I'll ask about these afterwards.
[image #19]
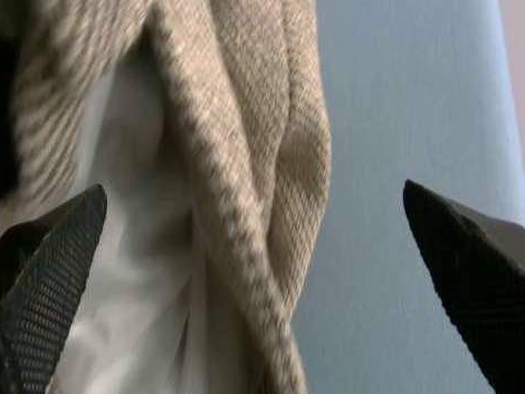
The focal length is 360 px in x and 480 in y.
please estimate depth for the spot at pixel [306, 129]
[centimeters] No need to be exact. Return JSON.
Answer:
{"estimate_cm": 24}
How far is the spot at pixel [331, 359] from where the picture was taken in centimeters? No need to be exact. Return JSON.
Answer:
{"estimate_cm": 47}
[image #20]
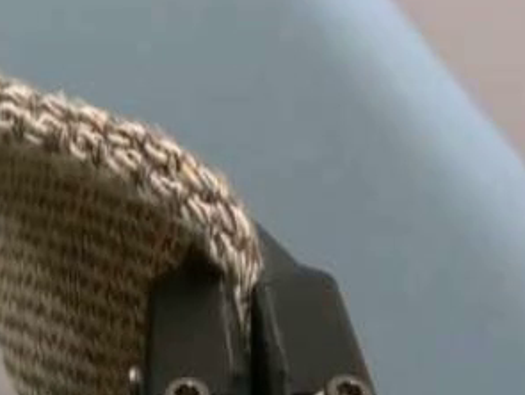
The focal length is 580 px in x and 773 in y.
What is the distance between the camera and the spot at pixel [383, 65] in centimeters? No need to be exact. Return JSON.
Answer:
{"estimate_cm": 47}
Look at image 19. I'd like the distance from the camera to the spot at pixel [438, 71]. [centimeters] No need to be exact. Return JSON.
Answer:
{"estimate_cm": 48}
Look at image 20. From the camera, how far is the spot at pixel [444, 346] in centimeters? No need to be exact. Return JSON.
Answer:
{"estimate_cm": 44}
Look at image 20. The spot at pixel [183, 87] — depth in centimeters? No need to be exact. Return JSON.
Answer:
{"estimate_cm": 50}
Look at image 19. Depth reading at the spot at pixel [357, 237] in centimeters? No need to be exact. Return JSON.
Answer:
{"estimate_cm": 48}
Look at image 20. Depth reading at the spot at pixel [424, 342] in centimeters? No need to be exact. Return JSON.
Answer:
{"estimate_cm": 45}
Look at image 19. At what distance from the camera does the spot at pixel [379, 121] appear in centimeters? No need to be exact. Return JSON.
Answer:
{"estimate_cm": 49}
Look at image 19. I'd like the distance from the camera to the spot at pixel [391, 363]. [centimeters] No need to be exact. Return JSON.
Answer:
{"estimate_cm": 45}
